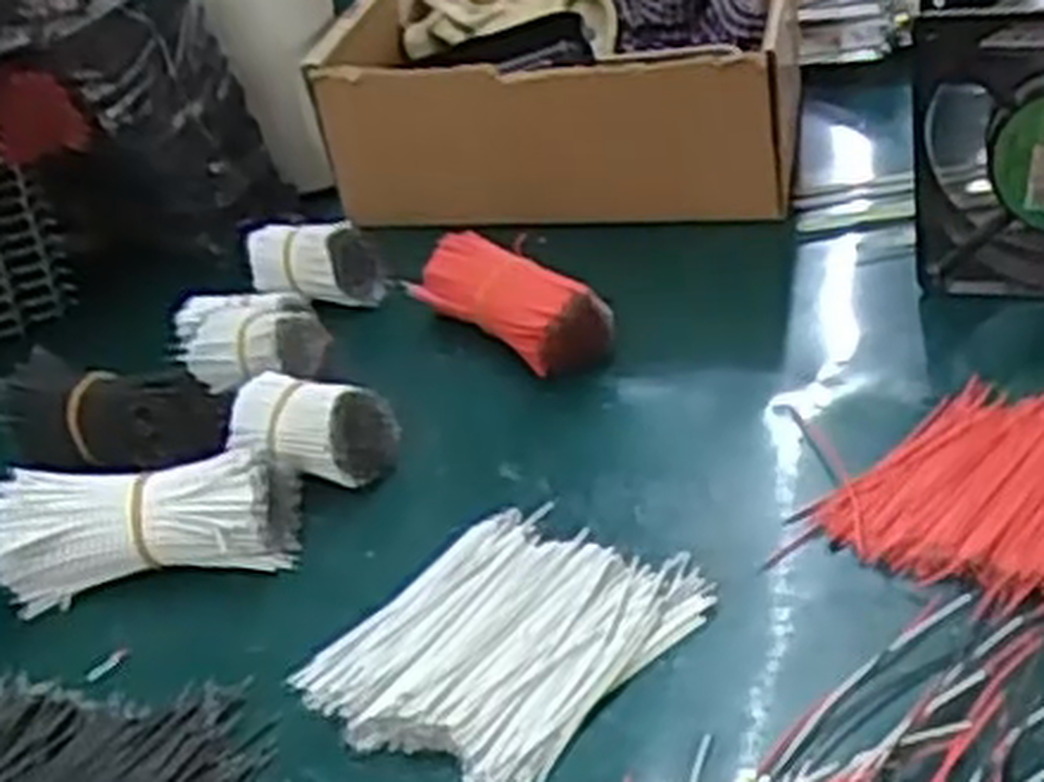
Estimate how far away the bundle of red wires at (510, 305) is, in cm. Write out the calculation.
Edges: (433, 250), (605, 357)
Physical size ≈ 8.2 cm
Size in pixels = √((605 − 433)² + (357 − 250)²) = 203 px
Focal length ≈ 1360 px
Distance = focal length × physical size / size in pixels = 1360 × 8.2 / 203 = 54.9 cm
